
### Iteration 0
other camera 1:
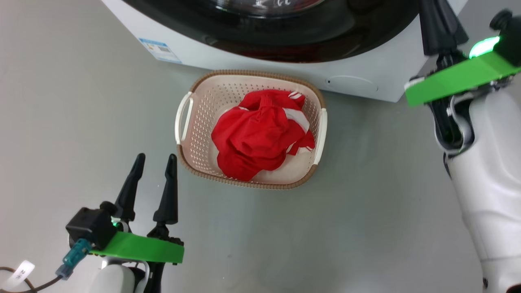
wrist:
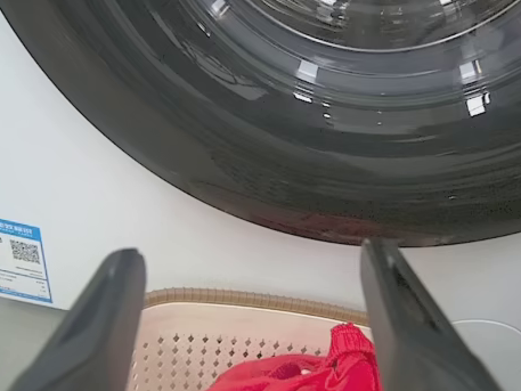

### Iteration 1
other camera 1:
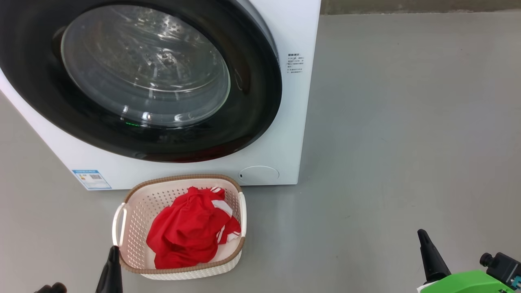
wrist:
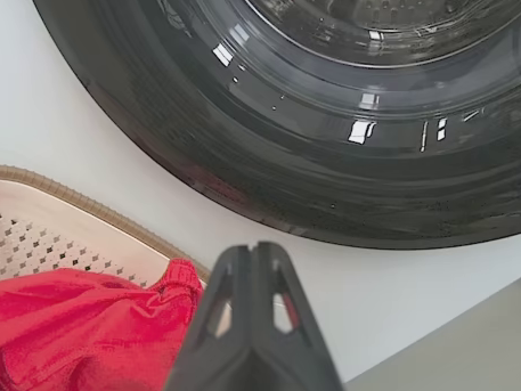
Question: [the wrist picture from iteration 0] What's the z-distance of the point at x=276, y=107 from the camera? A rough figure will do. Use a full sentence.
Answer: In camera coordinates, the point at x=276, y=107 has a depth of 34 cm.

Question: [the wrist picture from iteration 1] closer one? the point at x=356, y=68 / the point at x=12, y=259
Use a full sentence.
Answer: Looking at the point at x=356, y=68 and the point at x=12, y=259, what sits nearer the lens is the point at x=356, y=68.

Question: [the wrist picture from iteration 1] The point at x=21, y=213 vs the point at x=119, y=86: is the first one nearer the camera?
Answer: no

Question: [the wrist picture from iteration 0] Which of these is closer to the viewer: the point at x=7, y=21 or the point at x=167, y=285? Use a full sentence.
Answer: Of the point at x=7, y=21 and the point at x=167, y=285, the lower depth value goes to the point at x=7, y=21.

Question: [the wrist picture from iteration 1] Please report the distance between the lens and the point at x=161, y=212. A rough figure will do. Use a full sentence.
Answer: The z-distance from the camera to the point at x=161, y=212 is 48 cm.

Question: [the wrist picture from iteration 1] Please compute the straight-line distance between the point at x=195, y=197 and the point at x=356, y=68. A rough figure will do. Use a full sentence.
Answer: A straight line from the point at x=195, y=197 to the point at x=356, y=68 would be 17 cm long.

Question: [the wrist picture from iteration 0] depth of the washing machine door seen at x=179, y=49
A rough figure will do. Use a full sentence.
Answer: The z-distance from the camera to the washing machine door seen at x=179, y=49 is 33 cm.

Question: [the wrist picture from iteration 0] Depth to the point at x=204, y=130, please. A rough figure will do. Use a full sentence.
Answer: Relative to the camera, the point at x=204, y=130 sits at a depth of 35 cm.

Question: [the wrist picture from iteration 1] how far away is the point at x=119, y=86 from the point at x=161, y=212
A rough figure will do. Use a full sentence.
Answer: A string stretched from the point at x=161, y=212 to the point at x=119, y=86 would measure 14 cm.

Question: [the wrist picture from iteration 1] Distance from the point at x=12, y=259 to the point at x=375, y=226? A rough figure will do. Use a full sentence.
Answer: The real-world distance between the point at x=375, y=226 and the point at x=12, y=259 is approximately 30 cm.

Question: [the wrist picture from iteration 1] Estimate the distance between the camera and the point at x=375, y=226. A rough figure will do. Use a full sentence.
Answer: Seen from the camera, the point at x=375, y=226 lies at a depth of 41 cm.

